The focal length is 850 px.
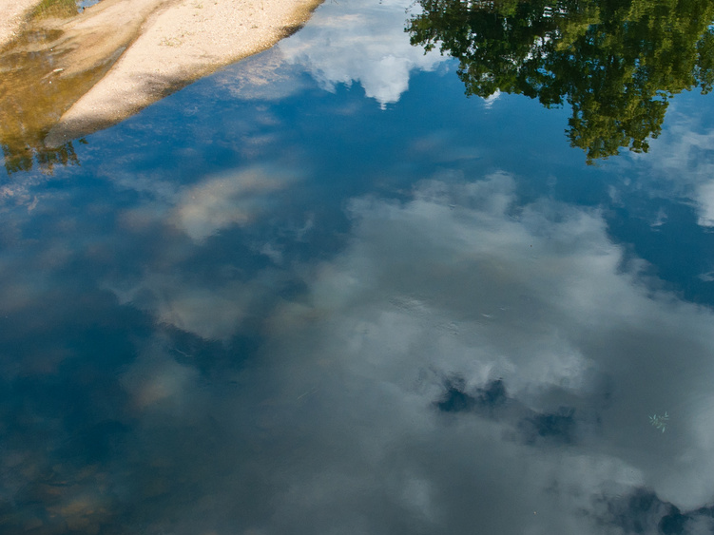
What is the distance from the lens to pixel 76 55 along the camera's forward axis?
11.6 metres

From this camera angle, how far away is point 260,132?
9737 mm

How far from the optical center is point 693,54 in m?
10.8

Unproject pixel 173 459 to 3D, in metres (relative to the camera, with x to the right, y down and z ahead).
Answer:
(-1.21, 1.30, 6.10)

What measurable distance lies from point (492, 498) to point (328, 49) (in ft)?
24.9

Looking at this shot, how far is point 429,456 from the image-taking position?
19.4ft

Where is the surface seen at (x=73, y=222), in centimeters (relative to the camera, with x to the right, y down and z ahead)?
(-263, -43, 860)

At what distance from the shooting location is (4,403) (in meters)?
6.69

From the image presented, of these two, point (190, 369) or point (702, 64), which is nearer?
point (190, 369)

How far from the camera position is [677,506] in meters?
5.35

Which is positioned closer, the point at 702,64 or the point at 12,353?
the point at 12,353

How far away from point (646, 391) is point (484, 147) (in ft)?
12.8

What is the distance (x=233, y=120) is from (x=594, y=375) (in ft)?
18.0

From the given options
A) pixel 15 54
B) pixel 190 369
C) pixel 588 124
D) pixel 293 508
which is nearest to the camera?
pixel 293 508

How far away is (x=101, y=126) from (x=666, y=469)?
7.30 metres

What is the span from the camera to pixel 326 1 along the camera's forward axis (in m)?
13.0

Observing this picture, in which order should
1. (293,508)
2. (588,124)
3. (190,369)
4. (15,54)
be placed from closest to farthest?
1. (293,508)
2. (190,369)
3. (588,124)
4. (15,54)

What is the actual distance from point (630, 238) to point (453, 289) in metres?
1.77

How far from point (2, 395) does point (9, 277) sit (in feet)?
5.00

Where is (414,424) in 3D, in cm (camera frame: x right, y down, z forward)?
(43, 112, 616)

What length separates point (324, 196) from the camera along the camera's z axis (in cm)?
860

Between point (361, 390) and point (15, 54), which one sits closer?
point (361, 390)

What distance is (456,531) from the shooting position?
17.7 feet
